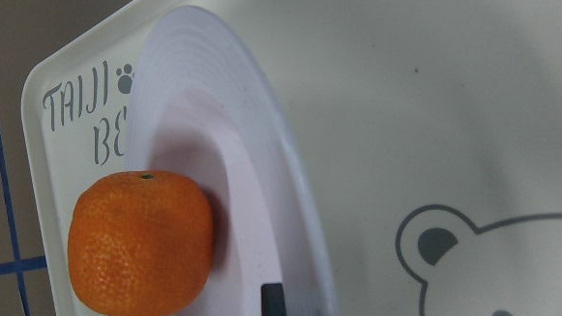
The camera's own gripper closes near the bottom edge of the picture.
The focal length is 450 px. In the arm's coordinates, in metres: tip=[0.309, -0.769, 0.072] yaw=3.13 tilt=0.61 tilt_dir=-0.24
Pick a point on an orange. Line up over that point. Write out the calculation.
Orange: pixel (141, 244)
Where the gripper would land: (355, 276)
Gap right in the image ~ -0.064 m
Gap up in the image ~ 0.020 m
Image right, in the arm's axes = (cos(yaw), sin(yaw)) = (cos(3.13), sin(3.13)) = (-1.000, 0.012)
Image up, in the arm's axes = (-sin(yaw), cos(yaw)) = (-0.012, -1.000)
Move = gap right * image right + gap up * image up = -0.064 * (-1.000, 0.012) + 0.020 * (-0.012, -1.000) = (0.064, -0.021) m
New position = tip + move = (0.309, -0.769) + (0.064, -0.021) = (0.373, -0.790) m
Distance to move = sqrt(0.064**2 + (-0.021)**2) = 0.067 m
Lined up to begin with (within 0.02 m)? 0.067 >= 0.02, so no
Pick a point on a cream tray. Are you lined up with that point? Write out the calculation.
Cream tray: pixel (407, 62)
Where the gripper would land: (355, 276)
Gap right in the image ~ 0.029 m
Gap up in the image ~ 0.097 m
Image right, in the arm's axes = (cos(yaw), sin(yaw)) = (cos(3.13), sin(3.13)) = (-1.000, 0.012)
Image up, in the arm's axes = (-sin(yaw), cos(yaw)) = (-0.012, -1.000)
Move = gap right * image right + gap up * image up = 0.029 * (-1.000, 0.012) + 0.097 * (-0.012, -1.000) = (-0.030, -0.097) m
New position = tip + move = (0.309, -0.769) + (-0.030, -0.097) = (0.279, -0.866) m
Distance to move = sqrt((-0.030)**2 + (-0.097)**2) = 0.102 m
Lined up (within 0.02 m)? 0.102 >= 0.02, so no
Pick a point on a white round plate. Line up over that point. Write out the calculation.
White round plate: pixel (232, 159)
Where the gripper would land: (355, 276)
Gap right in the image ~ -0.039 m
Gap up in the image ~ 0.056 m
Image right, in the arm's axes = (cos(yaw), sin(yaw)) = (cos(3.13), sin(3.13)) = (-1.000, 0.012)
Image up, in the arm's axes = (-sin(yaw), cos(yaw)) = (-0.012, -1.000)
Move = gap right * image right + gap up * image up = -0.039 * (-1.000, 0.012) + 0.056 * (-0.012, -1.000) = (0.038, -0.056) m
New position = tip + move = (0.309, -0.769) + (0.038, -0.056) = (0.347, -0.825) m
Distance to move = sqrt(0.038**2 + (-0.056)**2) = 0.068 m
Lined up to begin with (within 0.02 m)? 0.068 >= 0.02, so no
